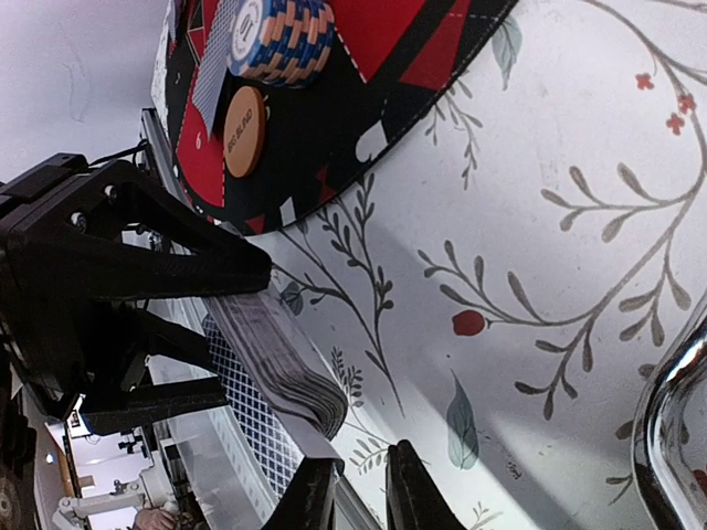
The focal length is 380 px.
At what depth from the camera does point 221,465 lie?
325 millimetres

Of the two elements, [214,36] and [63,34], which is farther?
[63,34]

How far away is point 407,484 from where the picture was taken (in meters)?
0.069

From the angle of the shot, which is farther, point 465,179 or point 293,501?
point 465,179

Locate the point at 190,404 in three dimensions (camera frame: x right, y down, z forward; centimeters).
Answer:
(-6.5, 5.6, 13.2)

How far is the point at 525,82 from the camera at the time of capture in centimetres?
7.4

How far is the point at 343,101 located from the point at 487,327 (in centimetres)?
8.7

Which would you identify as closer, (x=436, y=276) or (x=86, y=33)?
(x=436, y=276)

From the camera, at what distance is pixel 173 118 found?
321mm

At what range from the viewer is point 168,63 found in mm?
345

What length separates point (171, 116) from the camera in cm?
32.8

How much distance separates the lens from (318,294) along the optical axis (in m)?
0.150

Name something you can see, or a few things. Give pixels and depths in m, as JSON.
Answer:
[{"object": "orange button disc", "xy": [244, 131], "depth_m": 0.176}]

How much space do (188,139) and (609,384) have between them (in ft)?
1.019

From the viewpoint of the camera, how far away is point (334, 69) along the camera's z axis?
12.3cm

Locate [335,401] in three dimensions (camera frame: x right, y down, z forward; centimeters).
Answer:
(-0.5, 3.7, 9.7)

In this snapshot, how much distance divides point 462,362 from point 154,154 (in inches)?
17.01

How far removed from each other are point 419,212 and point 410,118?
2.7cm
